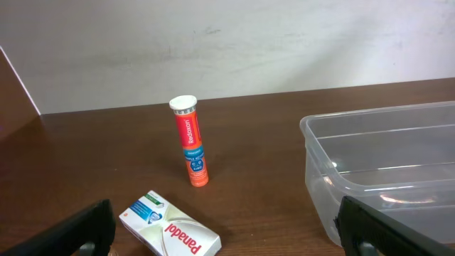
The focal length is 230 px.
How far forward along the gripper's pointing direction does the small bottle at column 182, row 103 sit relative to the gripper's fingertips?
[1] 32.6 cm
[2] 19.3 cm
-> 2
Is the closest approach of the TCP's axis to the small bottle at column 182, row 103 within 4.5 cm?
[1] No
[2] Yes
-> 1
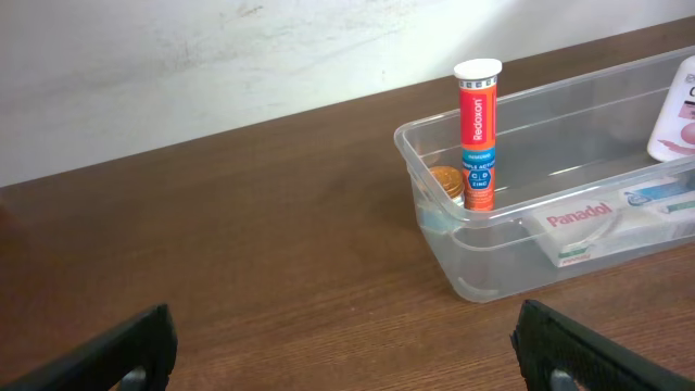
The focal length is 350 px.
How far forward along the gripper's pointing direction does the white bottle at column 671, row 140 sit relative to the gripper's fingertips?
[1] 16.2 cm
[2] 37.6 cm
[3] 24.7 cm
[4] 10.6 cm
-> 3
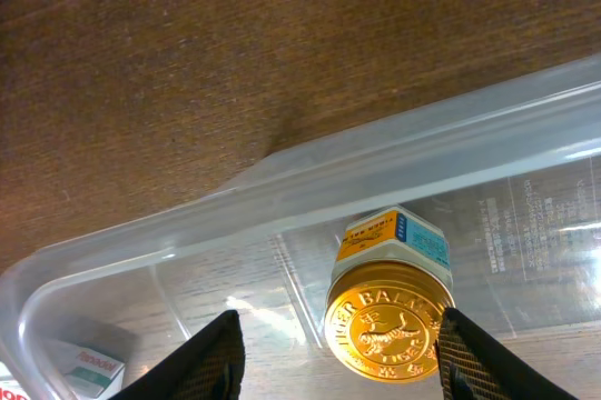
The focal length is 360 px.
How far forward along the gripper's pointing direction does the gold-capped jar at column 391, row 288 sit relative to the gripper's fingertips?
-> 1.1 cm
